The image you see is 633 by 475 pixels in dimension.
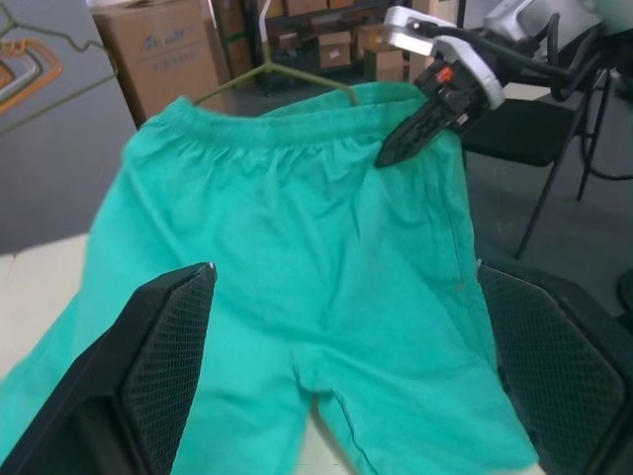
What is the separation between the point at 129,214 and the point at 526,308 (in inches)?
12.35

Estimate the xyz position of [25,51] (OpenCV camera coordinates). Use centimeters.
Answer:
(-37.1, -23.9, 48.9)

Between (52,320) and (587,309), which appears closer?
(587,309)

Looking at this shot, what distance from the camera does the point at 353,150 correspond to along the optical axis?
1.068ft

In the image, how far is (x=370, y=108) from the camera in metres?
0.32

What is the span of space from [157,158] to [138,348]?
30.2 centimetres

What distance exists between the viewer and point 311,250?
1.088 feet

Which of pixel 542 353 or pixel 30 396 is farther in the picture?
pixel 30 396

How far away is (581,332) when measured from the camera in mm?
67

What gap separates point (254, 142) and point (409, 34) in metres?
0.15

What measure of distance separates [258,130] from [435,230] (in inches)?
6.68

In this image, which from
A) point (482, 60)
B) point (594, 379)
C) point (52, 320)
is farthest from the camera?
point (52, 320)

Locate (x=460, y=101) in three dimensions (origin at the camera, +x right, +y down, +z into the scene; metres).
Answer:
(0.105, -0.101, 0.285)

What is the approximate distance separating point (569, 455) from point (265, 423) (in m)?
0.23

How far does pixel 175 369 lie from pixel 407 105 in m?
0.29

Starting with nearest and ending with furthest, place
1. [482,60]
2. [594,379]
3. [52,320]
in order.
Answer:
[594,379] → [482,60] → [52,320]

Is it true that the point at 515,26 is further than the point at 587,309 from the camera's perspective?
Yes

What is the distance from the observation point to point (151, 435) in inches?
2.62

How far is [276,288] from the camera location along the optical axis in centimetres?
32.5

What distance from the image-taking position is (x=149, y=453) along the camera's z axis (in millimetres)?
66

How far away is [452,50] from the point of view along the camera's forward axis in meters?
0.28

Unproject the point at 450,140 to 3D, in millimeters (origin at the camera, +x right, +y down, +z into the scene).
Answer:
(105, -78, 307)

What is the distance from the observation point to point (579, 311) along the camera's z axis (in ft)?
0.23
